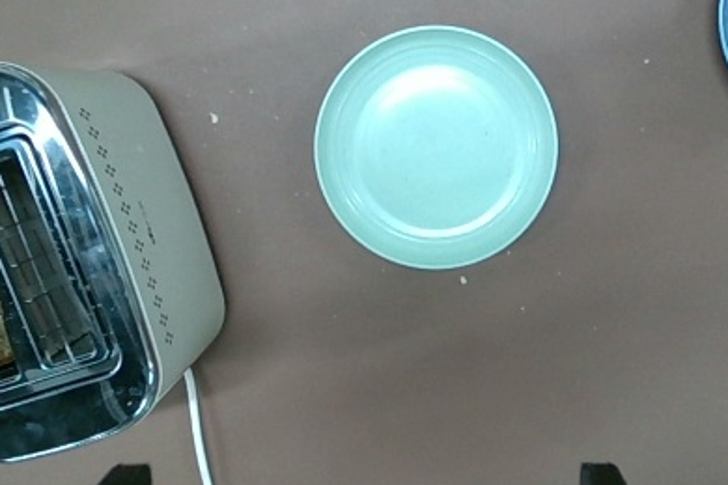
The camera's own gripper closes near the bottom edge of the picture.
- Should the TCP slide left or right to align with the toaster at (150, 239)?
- Confirmed: left.
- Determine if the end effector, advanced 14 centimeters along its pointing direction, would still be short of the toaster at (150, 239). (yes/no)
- yes
